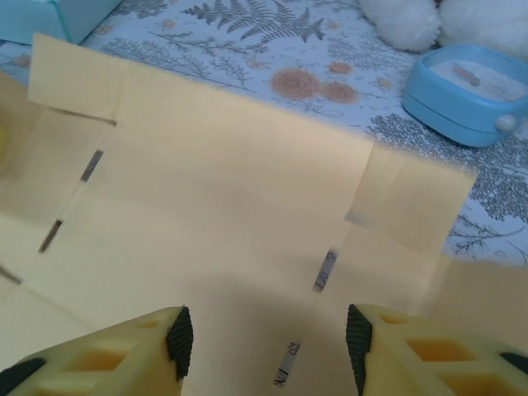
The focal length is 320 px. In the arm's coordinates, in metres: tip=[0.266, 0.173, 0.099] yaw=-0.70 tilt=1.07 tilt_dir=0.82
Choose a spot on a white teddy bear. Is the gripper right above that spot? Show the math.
White teddy bear: at (409, 25)
Going straight down, the gripper lands at: (257, 365)
Gap right in the image: about 0.150 m
Gap up in the image: about 0.295 m
Image right, in the arm's axes = (cos(yaw), sin(yaw)) = (cos(-0.70), sin(-0.70)) = (0.765, -0.644)
Image up, in the arm's axes = (-sin(yaw), cos(yaw)) = (0.644, 0.765)
Move = gap right * image right + gap up * image up = 0.150 * (0.765, -0.644) + 0.295 * (0.644, 0.765) = (0.305, 0.129) m
Target = tip + move = (0.266, 0.173) + (0.305, 0.129) = (0.571, 0.302) m
Length of the move = sqrt(0.305^2 + 0.129^2) = 0.331 m
Lined up (within 0.02 m)? 0.331 >= 0.02, so no
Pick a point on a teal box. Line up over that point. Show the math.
Teal box: at (64, 20)
Going straight down, the gripper lands at: (257, 365)
Gap right in the image: about -0.166 m
Gap up in the image: about 0.261 m
Image right, in the arm's axes = (cos(yaw), sin(yaw)) = (cos(-0.70), sin(-0.70)) = (0.765, -0.644)
Image up, in the arm's axes = (-sin(yaw), cos(yaw)) = (0.644, 0.765)
Move = gap right * image right + gap up * image up = -0.166 * (0.765, -0.644) + 0.261 * (0.644, 0.765) = (0.041, 0.307) m
Target = tip + move = (0.266, 0.173) + (0.041, 0.307) = (0.307, 0.480) m
Length of the move = sqrt(0.041^2 + 0.307^2) = 0.310 m
Lined up before the move (within 0.02 m)? 0.310 >= 0.02, so no
